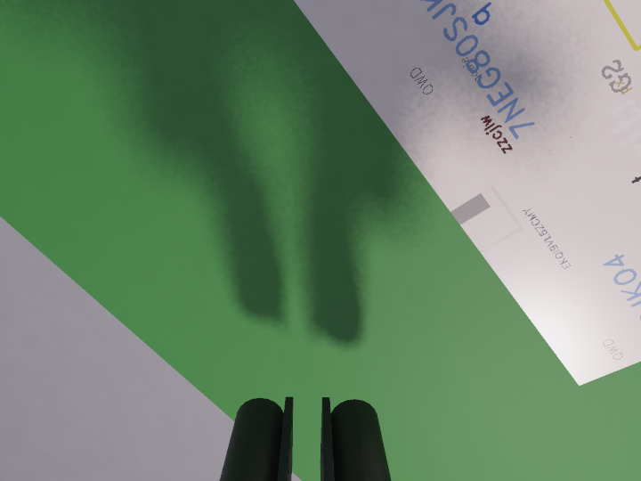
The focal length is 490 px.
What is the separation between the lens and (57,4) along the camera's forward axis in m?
0.104

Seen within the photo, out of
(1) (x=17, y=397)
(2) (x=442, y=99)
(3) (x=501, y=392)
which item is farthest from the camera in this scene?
(1) (x=17, y=397)

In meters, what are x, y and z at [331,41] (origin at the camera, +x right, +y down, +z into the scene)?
(0.002, -0.038, 0.093)

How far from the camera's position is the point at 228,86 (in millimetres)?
102

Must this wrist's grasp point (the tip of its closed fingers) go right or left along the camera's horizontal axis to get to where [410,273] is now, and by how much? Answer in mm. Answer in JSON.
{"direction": "right", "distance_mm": 23}

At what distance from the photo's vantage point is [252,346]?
127mm

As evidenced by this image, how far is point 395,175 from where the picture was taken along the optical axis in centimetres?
10.1

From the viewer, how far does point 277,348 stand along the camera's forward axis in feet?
0.412

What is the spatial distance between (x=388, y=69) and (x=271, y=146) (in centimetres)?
2.9

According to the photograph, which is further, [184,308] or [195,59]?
[184,308]

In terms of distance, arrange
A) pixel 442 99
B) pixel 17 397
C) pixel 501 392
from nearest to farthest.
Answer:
pixel 442 99, pixel 501 392, pixel 17 397

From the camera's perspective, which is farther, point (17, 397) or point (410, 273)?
point (17, 397)

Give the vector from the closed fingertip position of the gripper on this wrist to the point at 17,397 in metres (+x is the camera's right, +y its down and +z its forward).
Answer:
(-0.772, 0.362, 1.149)

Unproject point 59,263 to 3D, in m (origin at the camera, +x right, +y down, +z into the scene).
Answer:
(-0.071, 0.006, 0.132)

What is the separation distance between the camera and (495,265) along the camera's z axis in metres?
0.103

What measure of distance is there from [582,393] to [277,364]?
72 millimetres

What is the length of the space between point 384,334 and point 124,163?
0.073 meters

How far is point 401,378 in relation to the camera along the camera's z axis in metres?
0.120

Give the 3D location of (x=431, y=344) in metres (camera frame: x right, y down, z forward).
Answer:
(0.026, 0.024, 0.114)

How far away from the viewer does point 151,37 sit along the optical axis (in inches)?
4.01

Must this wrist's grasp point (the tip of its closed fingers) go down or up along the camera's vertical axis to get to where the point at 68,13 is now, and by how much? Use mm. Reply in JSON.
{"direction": "up", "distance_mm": 88}

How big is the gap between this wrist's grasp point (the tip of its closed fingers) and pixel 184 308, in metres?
0.046

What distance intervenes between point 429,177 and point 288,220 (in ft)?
0.106

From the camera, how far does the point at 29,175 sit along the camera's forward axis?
123 mm

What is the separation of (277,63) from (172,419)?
1.190 m

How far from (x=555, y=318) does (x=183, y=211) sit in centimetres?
8.6
